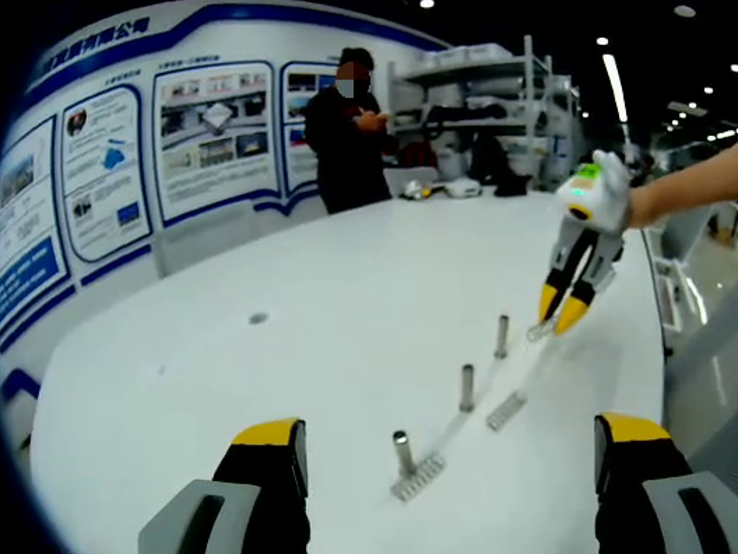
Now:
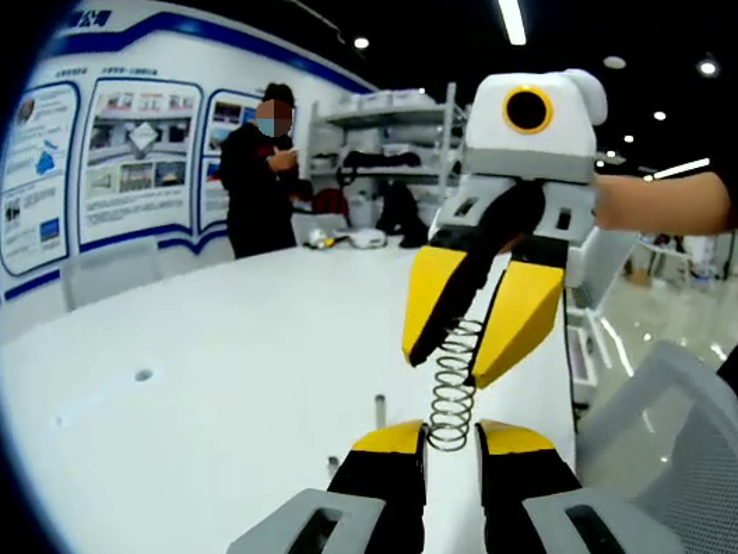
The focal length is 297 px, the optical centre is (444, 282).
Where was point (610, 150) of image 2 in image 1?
[691, 102]
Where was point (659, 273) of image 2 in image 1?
out of view
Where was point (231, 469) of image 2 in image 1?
[357, 390]
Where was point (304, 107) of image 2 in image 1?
[379, 67]
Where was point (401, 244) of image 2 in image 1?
[496, 192]
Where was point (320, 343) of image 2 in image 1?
[434, 280]
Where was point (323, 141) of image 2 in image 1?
[404, 99]
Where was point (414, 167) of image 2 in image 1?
[500, 118]
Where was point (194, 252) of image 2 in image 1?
[284, 213]
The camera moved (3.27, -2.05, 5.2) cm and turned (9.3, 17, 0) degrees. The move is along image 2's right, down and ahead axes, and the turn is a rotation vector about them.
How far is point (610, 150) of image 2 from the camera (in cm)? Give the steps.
Same point in image 1: (691, 102)
Lens distortion: too large to triangulate
Depth by eye ≈ 469.2 cm
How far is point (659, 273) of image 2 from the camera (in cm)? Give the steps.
Same point in image 1: out of view, so can't triangulate
Depth by eye ≈ 442.9 cm
